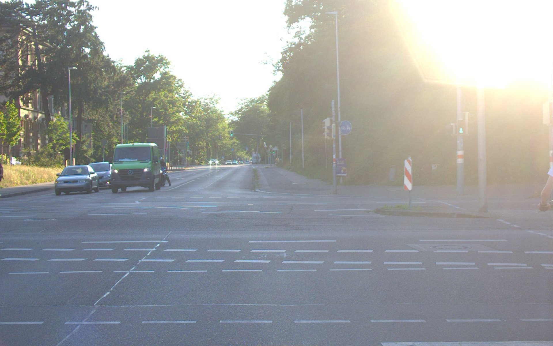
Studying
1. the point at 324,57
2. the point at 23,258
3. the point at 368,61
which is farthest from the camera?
the point at 324,57

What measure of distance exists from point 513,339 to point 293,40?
49890mm

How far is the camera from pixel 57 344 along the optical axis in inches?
318

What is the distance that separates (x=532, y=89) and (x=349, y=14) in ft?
49.4

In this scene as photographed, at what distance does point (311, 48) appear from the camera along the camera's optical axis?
57042mm

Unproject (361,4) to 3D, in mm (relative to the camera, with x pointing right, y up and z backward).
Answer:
(4411, 8374, -50459)

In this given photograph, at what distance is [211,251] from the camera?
15.9 m

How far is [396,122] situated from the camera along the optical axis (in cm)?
4692

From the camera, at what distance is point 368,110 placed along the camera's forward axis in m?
49.1

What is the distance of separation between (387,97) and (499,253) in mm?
33938

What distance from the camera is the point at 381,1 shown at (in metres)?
51.5

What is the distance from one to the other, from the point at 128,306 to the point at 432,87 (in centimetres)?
3577

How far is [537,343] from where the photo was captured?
8112mm

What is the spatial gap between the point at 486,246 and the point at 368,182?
32.1 meters

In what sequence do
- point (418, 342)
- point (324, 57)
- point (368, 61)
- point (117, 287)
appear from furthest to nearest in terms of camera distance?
1. point (324, 57)
2. point (368, 61)
3. point (117, 287)
4. point (418, 342)

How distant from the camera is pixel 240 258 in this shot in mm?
14817

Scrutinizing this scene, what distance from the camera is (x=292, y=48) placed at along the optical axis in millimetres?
53760

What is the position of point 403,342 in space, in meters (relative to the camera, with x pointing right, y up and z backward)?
(1.05, -1.41, -8.09)

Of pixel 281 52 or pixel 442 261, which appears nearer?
pixel 442 261

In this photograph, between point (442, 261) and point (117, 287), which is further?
point (442, 261)

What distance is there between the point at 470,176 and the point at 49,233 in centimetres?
2781

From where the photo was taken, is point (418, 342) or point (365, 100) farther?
point (365, 100)

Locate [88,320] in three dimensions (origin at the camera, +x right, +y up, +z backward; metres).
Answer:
(-1.75, -1.40, -9.26)
